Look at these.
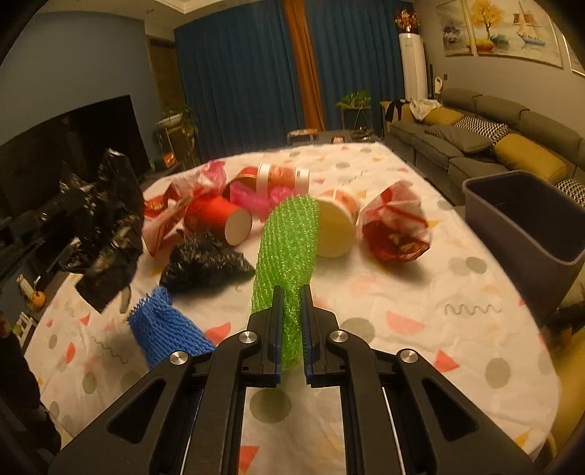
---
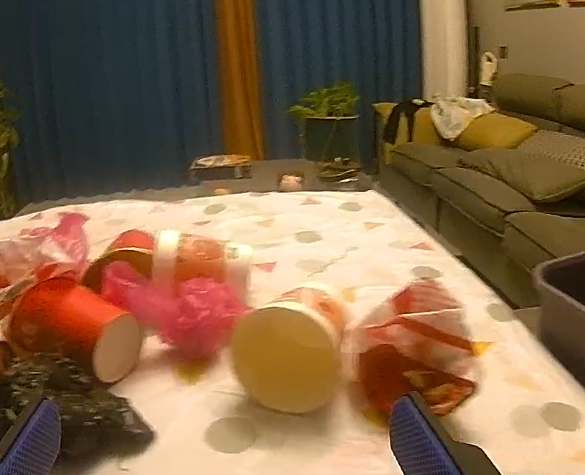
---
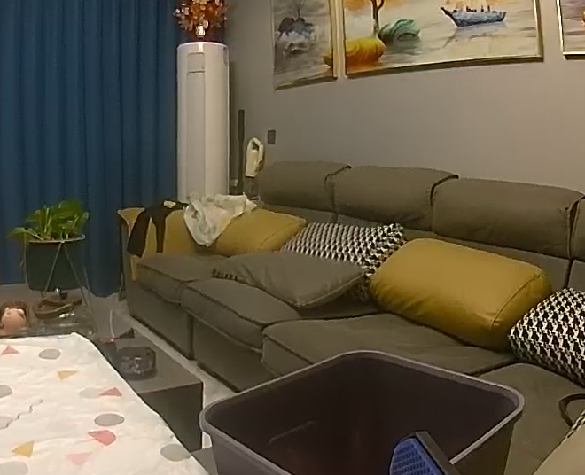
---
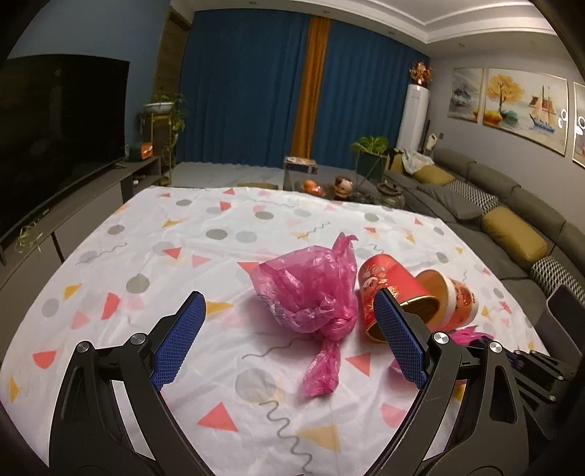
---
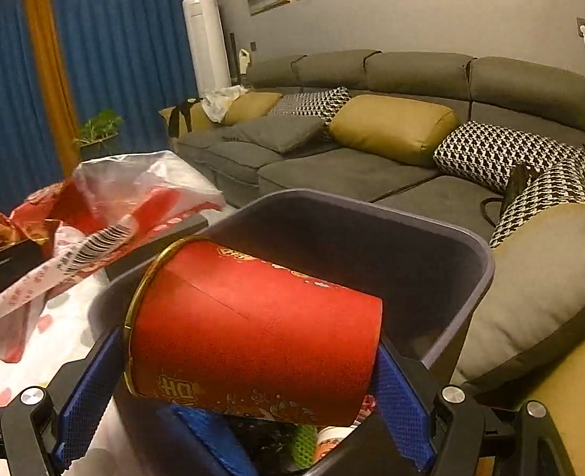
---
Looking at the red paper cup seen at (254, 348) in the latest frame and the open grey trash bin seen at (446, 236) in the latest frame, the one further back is the open grey trash bin.
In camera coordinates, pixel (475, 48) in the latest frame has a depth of 1295 mm.
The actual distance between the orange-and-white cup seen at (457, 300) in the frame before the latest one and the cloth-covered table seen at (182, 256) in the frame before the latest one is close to 321 mm.
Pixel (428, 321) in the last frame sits 247 mm from the camera.
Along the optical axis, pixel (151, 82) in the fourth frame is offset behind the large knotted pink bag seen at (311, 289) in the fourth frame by 1395 mm.
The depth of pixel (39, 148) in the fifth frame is 2314 mm.
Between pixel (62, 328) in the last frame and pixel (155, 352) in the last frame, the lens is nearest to pixel (155, 352) in the last frame.
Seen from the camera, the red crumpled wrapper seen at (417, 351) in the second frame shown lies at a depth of 255 mm.
